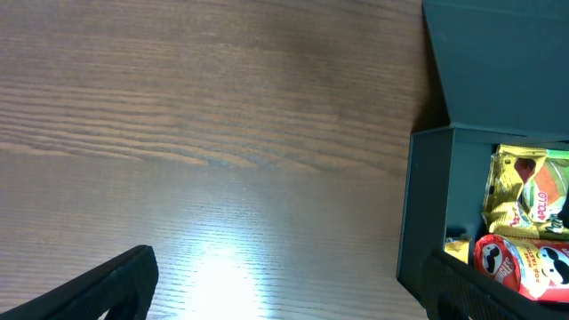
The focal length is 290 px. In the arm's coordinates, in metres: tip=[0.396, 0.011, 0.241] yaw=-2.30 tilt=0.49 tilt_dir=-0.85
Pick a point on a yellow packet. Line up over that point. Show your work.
Yellow packet: at (457, 244)
Spot straight below the gripper: (272, 194)
Offset right in the picture ≈ 0.209 m
Offset up in the picture ≈ -0.053 m
Picture right, in the arm's axes = (cos(yaw), sin(yaw)) = (cos(-2.30), sin(-2.30)) = (-0.666, -0.746)
Picture up, in the arm's axes = (-sin(yaw), cos(yaw)) = (0.746, -0.666)
Move = offset right · picture right + offset up · picture up = 0.209 · (-0.666, -0.746) + (-0.053) · (0.746, -0.666) = (-0.179, -0.121) m
Target = tip + move = (0.396, 0.011) + (-0.179, -0.121) = (0.217, -0.110) m
Length of the move = √((-0.179)² + (-0.121)²) = 0.216 m
Lined up to begin with (within 0.02 m)? 0.216 ≥ 0.02, so no
